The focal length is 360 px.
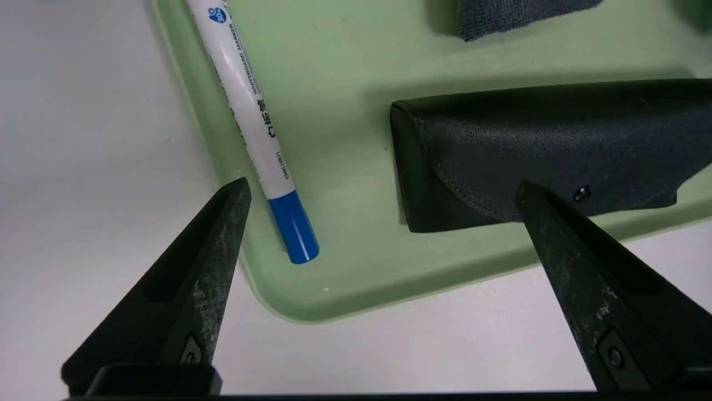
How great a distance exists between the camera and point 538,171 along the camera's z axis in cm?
17.0

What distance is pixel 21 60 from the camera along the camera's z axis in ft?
0.546

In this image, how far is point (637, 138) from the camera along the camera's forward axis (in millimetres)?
169

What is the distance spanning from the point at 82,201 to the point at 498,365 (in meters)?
0.273

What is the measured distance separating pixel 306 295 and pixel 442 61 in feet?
0.492

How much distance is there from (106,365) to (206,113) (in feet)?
0.467

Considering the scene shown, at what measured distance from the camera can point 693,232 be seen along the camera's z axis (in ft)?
0.766

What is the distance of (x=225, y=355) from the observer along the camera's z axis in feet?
0.723

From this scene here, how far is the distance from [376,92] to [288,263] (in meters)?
0.106

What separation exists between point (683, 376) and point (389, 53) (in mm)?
164

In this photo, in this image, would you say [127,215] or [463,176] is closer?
[463,176]

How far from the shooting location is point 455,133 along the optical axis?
15.8cm

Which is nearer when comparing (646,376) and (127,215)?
(646,376)

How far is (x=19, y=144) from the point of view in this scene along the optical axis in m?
0.176

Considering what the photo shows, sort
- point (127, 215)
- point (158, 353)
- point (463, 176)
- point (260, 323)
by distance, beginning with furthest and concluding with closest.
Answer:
1. point (260, 323)
2. point (127, 215)
3. point (463, 176)
4. point (158, 353)

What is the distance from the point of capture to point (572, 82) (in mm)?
195

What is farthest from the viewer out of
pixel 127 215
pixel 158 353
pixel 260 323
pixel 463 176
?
pixel 260 323

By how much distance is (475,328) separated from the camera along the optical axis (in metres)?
0.235

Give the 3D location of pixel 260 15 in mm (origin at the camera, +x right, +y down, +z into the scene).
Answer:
(-45, -89, 170)

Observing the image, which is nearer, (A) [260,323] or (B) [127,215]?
(B) [127,215]

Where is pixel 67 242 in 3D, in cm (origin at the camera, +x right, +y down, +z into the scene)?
(-15.5, 2.1, 19.1)

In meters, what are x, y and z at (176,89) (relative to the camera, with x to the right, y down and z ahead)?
(-0.089, -0.056, 0.177)

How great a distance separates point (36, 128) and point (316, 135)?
13.7cm
